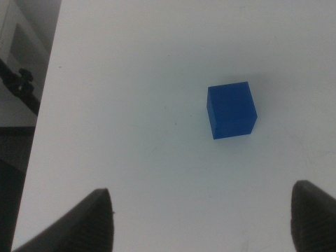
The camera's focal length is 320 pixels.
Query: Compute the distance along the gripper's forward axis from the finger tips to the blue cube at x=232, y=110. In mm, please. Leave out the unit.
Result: 244
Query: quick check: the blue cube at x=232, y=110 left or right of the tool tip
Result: right
